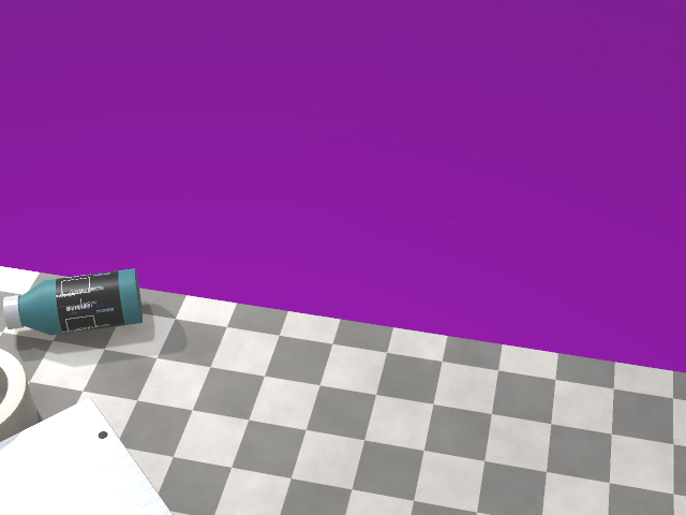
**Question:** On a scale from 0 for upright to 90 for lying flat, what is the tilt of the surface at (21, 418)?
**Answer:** Approx. 0°.

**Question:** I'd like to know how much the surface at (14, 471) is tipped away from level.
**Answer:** Approx. 0°.

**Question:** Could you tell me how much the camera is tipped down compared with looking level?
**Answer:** Approx. 43°.

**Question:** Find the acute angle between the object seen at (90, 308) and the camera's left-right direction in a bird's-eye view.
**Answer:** Approx. 11°.

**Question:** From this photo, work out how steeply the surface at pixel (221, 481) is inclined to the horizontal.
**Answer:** Approx. 0°.

